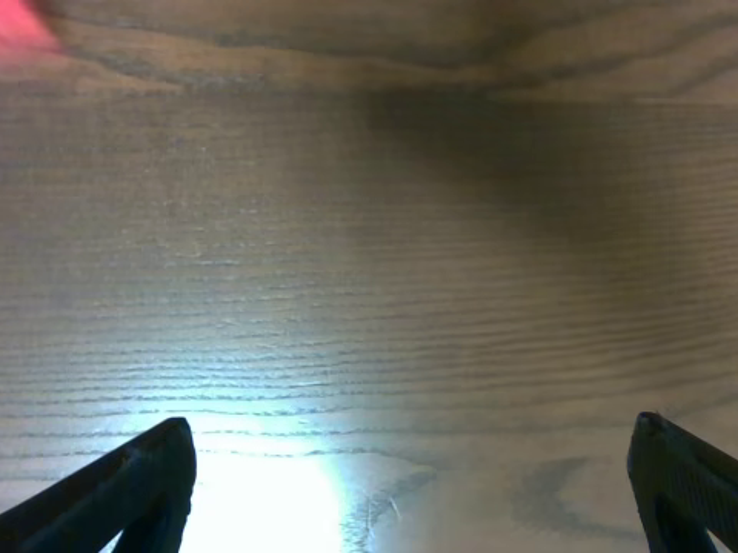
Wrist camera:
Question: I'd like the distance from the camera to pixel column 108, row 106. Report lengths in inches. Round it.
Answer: 9in.

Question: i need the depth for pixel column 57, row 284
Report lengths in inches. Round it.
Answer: 9in.

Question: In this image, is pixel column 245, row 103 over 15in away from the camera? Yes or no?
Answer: No.

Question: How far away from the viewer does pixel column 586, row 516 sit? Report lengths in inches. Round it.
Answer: 10in.

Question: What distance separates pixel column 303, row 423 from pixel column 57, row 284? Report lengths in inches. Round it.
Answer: 5in.

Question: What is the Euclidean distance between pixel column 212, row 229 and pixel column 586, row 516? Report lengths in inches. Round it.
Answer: 9in.

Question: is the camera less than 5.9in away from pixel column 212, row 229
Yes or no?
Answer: No.

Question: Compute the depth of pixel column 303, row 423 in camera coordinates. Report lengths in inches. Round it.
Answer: 9in.

